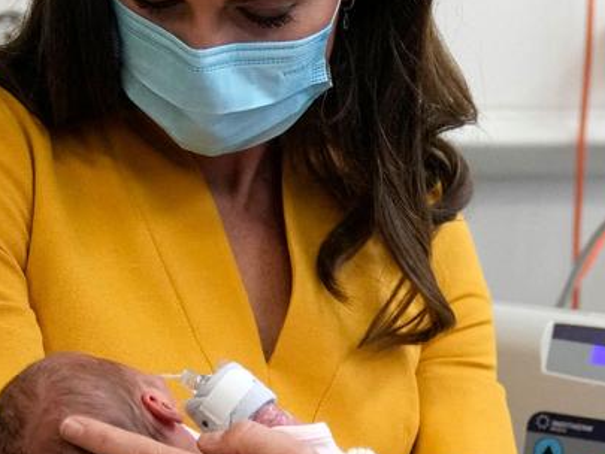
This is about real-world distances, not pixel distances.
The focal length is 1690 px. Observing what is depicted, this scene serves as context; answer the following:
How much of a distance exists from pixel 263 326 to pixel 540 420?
0.36m

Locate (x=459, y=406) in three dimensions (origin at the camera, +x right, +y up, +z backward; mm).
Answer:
(136, -156, -1463)

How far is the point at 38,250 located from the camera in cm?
135

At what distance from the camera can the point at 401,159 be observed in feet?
4.98

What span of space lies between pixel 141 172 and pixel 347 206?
192 millimetres

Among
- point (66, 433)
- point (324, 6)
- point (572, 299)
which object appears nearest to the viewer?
point (66, 433)

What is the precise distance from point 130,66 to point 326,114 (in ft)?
0.74

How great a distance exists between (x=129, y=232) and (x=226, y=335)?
0.11 metres

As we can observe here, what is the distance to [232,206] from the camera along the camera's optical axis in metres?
1.50

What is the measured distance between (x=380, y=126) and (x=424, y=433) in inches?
10.9

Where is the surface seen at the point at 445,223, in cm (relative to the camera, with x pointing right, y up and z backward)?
(13, 0, -157)

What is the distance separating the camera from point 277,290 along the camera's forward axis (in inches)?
58.1

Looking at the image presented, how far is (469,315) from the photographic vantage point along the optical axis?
1522mm

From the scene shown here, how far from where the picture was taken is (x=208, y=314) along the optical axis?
140 cm

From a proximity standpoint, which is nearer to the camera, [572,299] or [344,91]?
[344,91]

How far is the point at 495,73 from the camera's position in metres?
2.53

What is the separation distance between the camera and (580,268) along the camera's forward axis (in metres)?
2.33

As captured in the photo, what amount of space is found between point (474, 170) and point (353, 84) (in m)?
1.05

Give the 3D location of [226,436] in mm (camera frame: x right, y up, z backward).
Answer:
(-52, -146, -1193)

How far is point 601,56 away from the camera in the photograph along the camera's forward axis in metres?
2.50

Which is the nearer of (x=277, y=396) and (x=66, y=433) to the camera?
(x=66, y=433)

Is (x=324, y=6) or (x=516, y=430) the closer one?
(x=324, y=6)

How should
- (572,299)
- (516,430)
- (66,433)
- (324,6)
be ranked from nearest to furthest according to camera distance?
(66,433) < (324,6) < (516,430) < (572,299)
